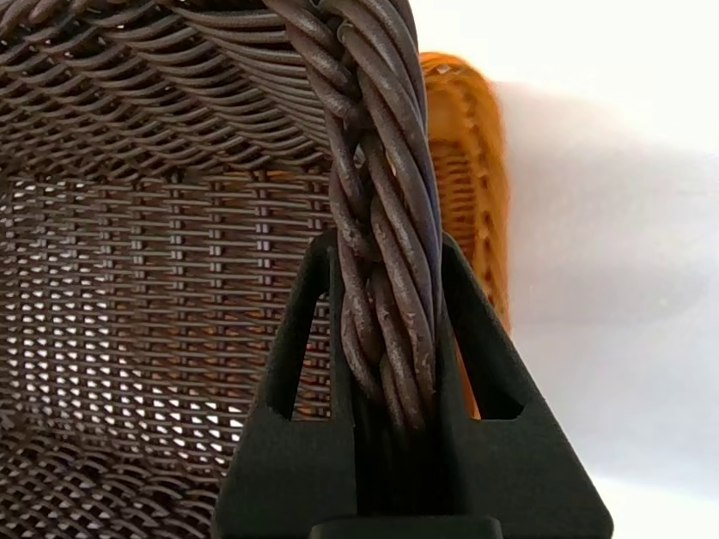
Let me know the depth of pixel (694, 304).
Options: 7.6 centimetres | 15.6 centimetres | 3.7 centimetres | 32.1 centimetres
32.1 centimetres
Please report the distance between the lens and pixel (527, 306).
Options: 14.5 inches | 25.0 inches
14.5 inches
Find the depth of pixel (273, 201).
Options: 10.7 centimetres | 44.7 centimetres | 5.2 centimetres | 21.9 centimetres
21.9 centimetres
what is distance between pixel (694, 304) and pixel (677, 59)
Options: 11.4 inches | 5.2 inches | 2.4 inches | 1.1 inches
5.2 inches
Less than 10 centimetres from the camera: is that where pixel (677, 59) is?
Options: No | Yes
No
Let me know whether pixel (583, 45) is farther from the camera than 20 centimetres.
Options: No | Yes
Yes
